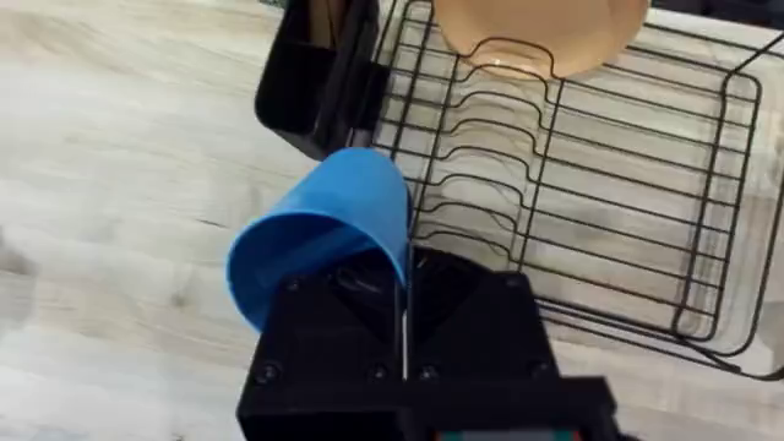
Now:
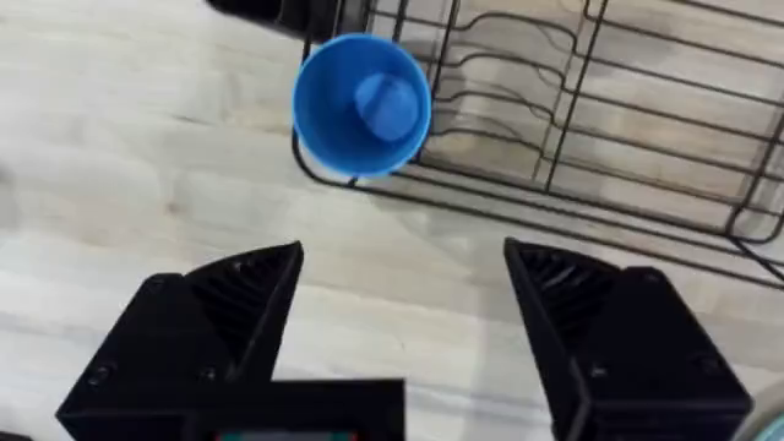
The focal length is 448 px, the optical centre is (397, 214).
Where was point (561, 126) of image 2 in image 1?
[523, 234]
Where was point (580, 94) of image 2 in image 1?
[535, 210]
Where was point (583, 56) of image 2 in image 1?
[535, 181]
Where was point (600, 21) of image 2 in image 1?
[546, 157]
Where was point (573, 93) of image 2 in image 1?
[531, 209]
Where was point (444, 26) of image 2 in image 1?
[428, 156]
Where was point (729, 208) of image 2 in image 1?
[671, 309]
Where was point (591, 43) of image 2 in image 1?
[540, 171]
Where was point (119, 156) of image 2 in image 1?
[140, 252]
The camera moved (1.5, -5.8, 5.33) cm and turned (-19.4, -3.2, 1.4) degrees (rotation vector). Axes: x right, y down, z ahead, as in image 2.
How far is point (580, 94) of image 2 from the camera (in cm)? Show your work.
In image 1: (535, 210)
Lens distortion: small
Without the rotation = (535, 210) rotated by (19.4, 3.2, -1.4) degrees = (571, 46)
Disparity in y = 46 − 94 = -48 px
Pixels from centre = 46 − 214 = -168 px
Depth = (focal length × move down − pixels from centre × move ahead) ÷ disparity = (448 × (-5.8) − (-168) × 5.33) ÷ (-48) = (-2598.4 − (-895.44)) ÷ (-48) = -1702.96 ÷ (-48) = 35.5 cm
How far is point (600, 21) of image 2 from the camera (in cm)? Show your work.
In image 1: (546, 157)
Lens distortion: small
Without the rotation = (546, 157) rotated by (19.4, 3.2, -1.4) degrees = (590, -19)
Disparity in y = -19 − 21 = -40 px
Pixels from centre = -19 − 214 = -233 px
Depth = (focal length × move down − pixels from centre × move ahead) ÷ disparity = (448 × (-5.8) − (-233) × 5.33) ÷ (-40) = (-2598.4 − (-1241.89)) ÷ (-40) = -1356.51 ÷ (-40) = 33.9 cm
